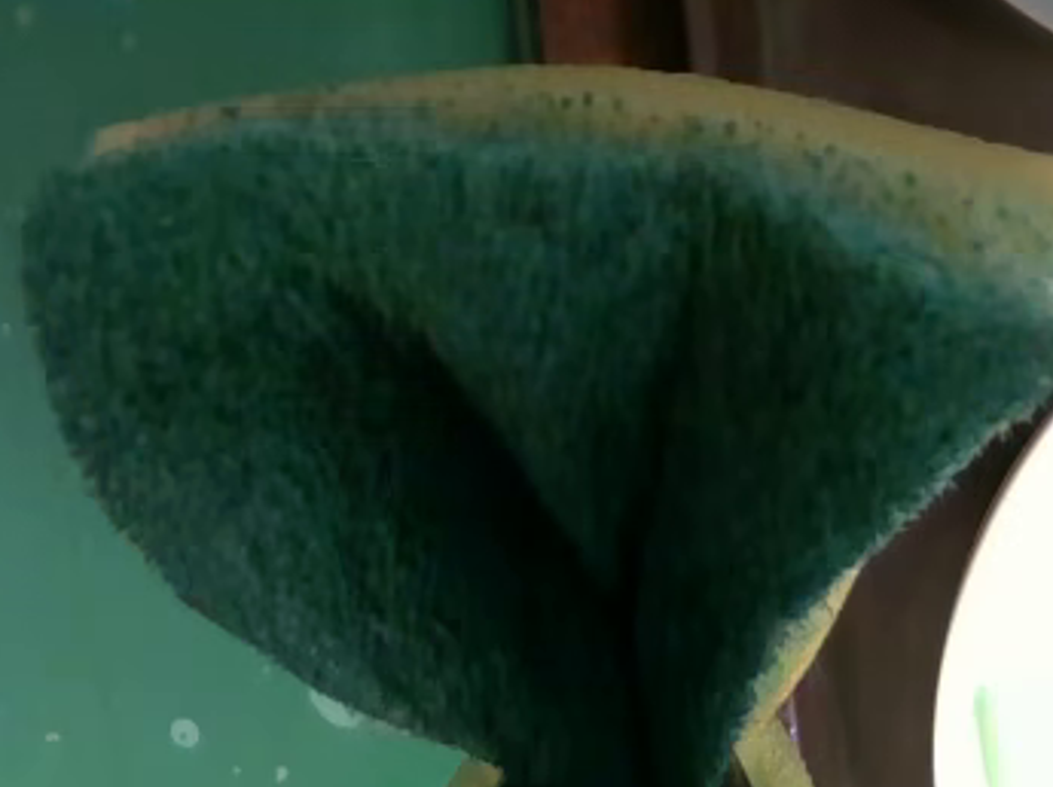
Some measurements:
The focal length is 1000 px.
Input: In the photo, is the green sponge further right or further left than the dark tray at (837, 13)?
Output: Left
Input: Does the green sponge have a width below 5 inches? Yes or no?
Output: Yes
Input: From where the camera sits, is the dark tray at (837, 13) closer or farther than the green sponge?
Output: Farther
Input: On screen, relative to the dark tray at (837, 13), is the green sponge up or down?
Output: Down
